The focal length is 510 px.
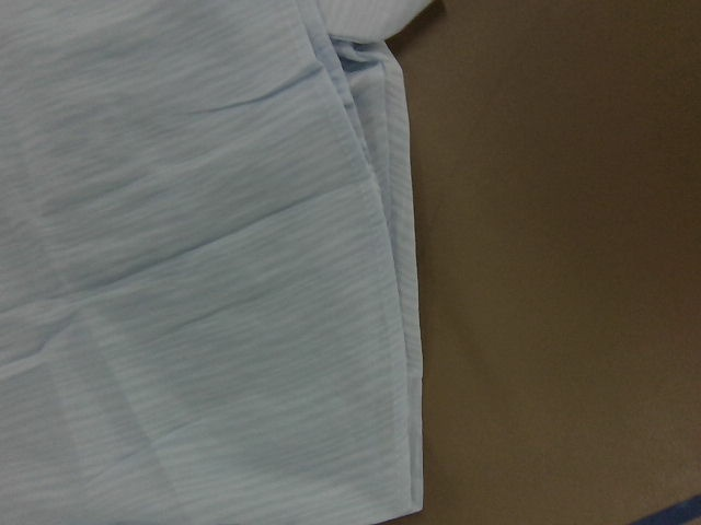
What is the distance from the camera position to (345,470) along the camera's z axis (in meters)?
0.236

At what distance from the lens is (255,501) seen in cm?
23.8

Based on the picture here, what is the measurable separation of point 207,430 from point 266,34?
18.7 centimetres

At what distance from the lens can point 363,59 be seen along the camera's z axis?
9.08 inches

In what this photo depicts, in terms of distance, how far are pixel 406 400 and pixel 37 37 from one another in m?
0.246

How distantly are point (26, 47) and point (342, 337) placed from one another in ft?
0.672

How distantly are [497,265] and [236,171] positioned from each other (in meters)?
0.129

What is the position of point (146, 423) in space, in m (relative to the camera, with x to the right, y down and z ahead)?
(-0.098, 0.078, 0.241)

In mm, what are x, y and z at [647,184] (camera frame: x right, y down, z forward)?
(134, -35, 228)

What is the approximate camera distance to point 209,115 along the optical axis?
0.778 ft

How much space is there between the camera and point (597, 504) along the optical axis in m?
0.232

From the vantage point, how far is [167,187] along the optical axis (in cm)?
23.8

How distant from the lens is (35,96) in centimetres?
24.2

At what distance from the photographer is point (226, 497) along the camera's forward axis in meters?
0.239

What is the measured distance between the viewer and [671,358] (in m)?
0.229

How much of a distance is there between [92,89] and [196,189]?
0.070 metres

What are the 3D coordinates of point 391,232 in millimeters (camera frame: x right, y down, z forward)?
(18, -13, 234)
